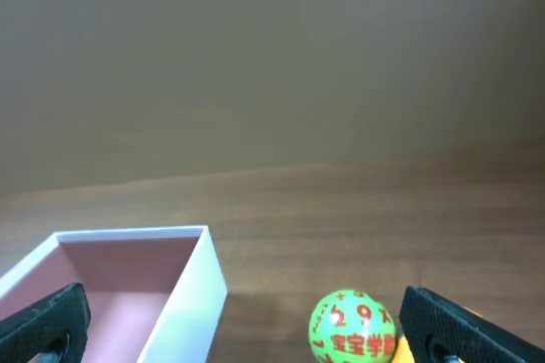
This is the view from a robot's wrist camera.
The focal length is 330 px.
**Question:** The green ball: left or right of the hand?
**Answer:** Confirmed: right.

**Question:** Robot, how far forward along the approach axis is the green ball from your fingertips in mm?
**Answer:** About 93 mm.

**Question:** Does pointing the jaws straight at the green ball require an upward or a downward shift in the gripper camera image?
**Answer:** Down, in the camera frame.

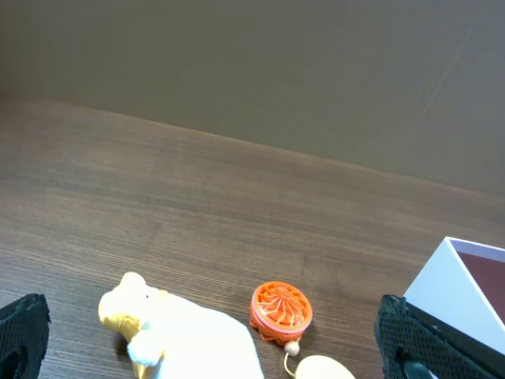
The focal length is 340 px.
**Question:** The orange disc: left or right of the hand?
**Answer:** Confirmed: right.

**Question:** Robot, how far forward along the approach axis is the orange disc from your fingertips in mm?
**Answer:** About 146 mm.

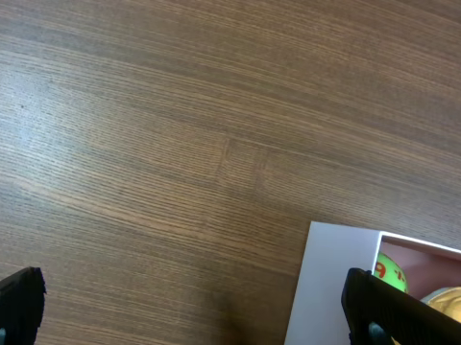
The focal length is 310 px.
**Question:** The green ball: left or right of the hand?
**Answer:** Confirmed: right.

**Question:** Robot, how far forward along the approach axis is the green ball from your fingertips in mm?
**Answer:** About 97 mm.

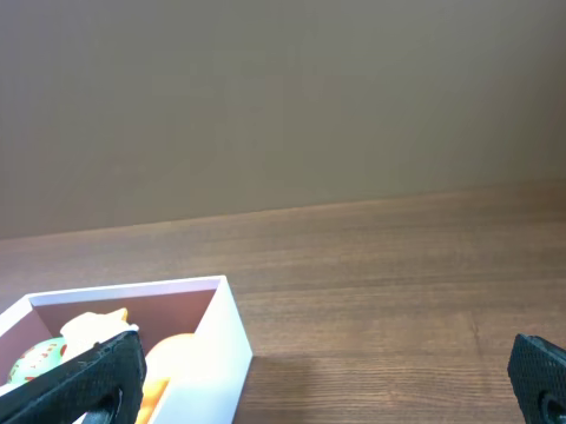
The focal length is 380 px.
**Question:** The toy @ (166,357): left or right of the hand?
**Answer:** Confirmed: left.

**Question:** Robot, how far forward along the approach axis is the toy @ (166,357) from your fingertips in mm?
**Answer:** About 143 mm.

